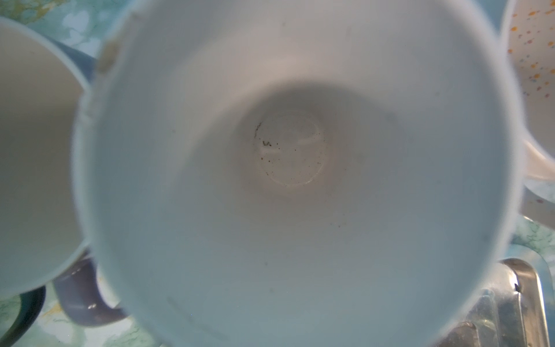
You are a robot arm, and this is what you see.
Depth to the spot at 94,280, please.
Around 0.083m
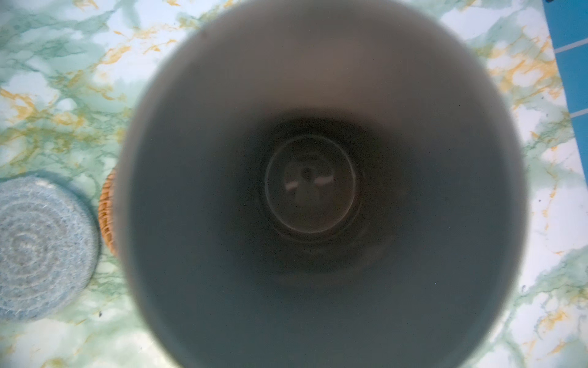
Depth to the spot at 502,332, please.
Around 0.179m
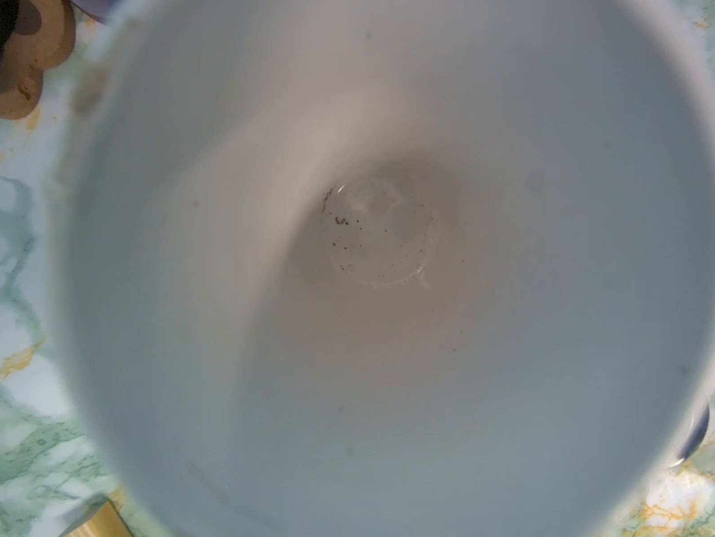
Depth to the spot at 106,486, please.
Around 0.215m
